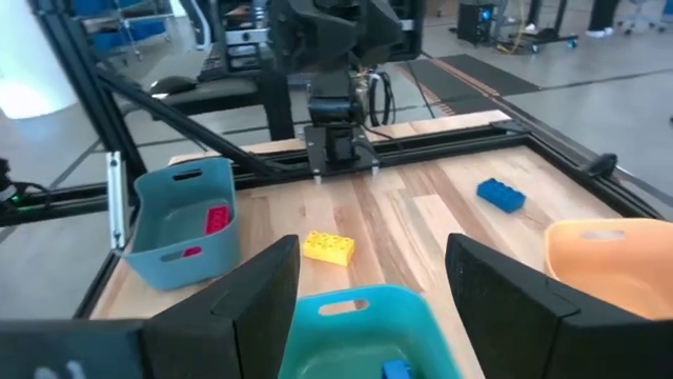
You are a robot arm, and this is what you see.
Question: What side-to-side motion aligns the claw with the teal bin at <185, 248>?
[A] left by 0.193 m [B] right by 0.193 m
Answer: [A]

Question: Is the yellow block at <328, 247> positioned less than 0.22 m from the arm's fingertips?
[A] Yes [B] No
Answer: [B]

Question: In the approach direction, what's the distance between the fingertips and the teal bin at <185, 248>?
[A] 0.173 m [B] 0.119 m [C] 0.249 m [D] 0.360 m
Answer: [C]

